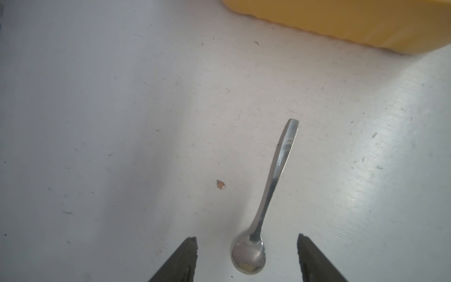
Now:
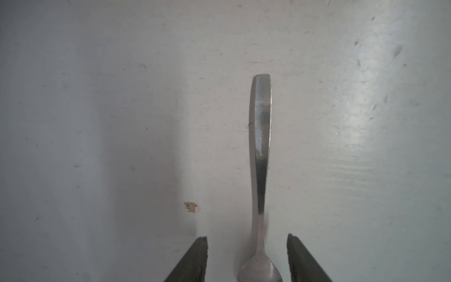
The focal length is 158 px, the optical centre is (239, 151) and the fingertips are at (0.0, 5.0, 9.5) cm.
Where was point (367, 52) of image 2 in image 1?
[357, 129]
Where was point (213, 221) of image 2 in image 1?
[231, 200]
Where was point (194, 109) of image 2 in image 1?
[247, 124]
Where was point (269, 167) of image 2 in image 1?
[281, 176]
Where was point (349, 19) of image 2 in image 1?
[350, 109]
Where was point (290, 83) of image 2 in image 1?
[309, 130]
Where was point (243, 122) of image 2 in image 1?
[274, 142]
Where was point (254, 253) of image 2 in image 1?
[251, 235]
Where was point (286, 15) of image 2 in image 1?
[317, 94]
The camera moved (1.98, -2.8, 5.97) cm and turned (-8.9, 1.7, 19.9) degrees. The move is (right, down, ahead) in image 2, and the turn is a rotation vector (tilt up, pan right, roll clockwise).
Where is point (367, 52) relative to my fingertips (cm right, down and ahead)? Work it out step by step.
Match in image 1: (357, 129)
Lens distortion: small
With the camera's turn undone = (357, 129) rotated by (8.9, -1.7, -19.9) degrees = (337, 64)
Disparity in x = 337 - 367 = -30 px
Pixels from centre = 337 - 239 = 98 px
Depth = (focal length * move right - pixels from centre * move ahead) / disparity = (158 * 1.98 - 98 * 5.97) / (-30) = (312.84 - 585.06) / (-30) = -272.22 / (-30) = 9.1 cm
Right of the camera: about 7.3 cm
Down from the camera: about -5.4 cm
From the fingertips = (right, down, depth) - fingertips = (7.3, -5.4, 9.1) - (0.0, 5.0, 9.5) = (7.3, -10.4, -0.4) cm
Between the fingers? no
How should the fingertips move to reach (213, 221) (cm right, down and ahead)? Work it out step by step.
Match in image 1: (231, 200)
Lens distortion: small
With the camera's turn undone = (231, 200) rotated by (8.9, -1.7, -19.9) degrees = (239, 175)
Disparity in y = 175 - 221 = -46 px
Pixels from centre = 175 - 151 = 24 px
Depth = (focal length * move down - pixels from centre * move ahead) / disparity = (158 * (-2.8) - 24 * 5.97) / (-46) = (-442.4 - 143.28) / (-46) = -585.68 / (-46) = 12.7 cm
Right of the camera: about -2.1 cm
Down from the camera: about 5.3 cm
From the fingertips = (right, down, depth) - fingertips = (-2.1, 5.3, 12.7) - (0.0, 5.0, 9.5) = (-2.1, 0.3, 3.2) cm
Between the fingers? no
